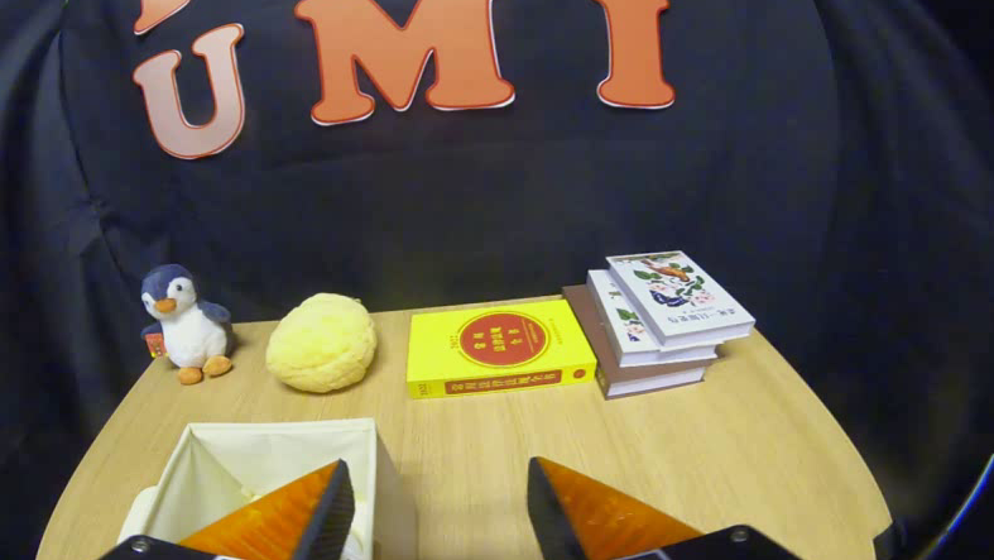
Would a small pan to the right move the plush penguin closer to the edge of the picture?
yes
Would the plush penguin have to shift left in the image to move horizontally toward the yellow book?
no
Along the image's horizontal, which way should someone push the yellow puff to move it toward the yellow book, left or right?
right
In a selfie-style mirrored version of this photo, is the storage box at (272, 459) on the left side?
no
